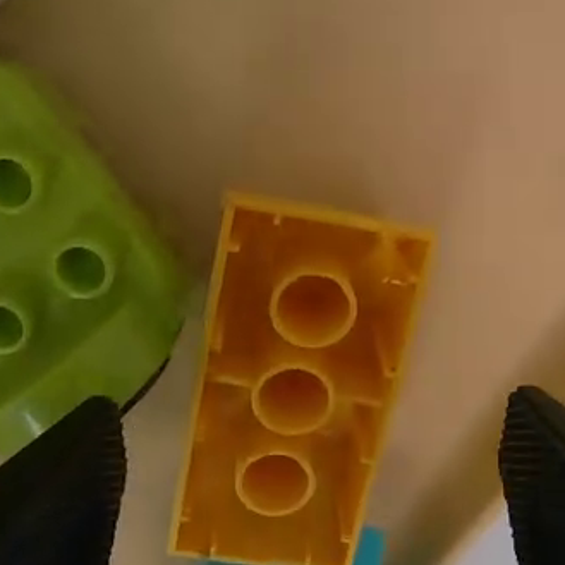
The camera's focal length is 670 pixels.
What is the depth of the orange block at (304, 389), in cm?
10.7
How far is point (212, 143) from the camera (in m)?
0.120
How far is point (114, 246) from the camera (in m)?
0.096
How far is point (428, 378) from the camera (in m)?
0.134
